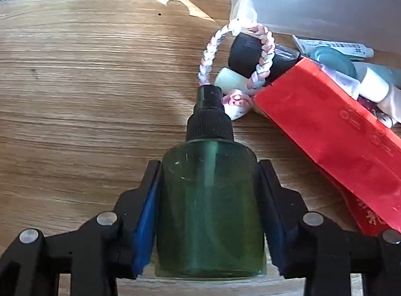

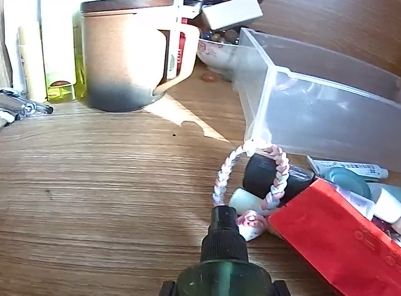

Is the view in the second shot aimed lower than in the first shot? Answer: no
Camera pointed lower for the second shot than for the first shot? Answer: no
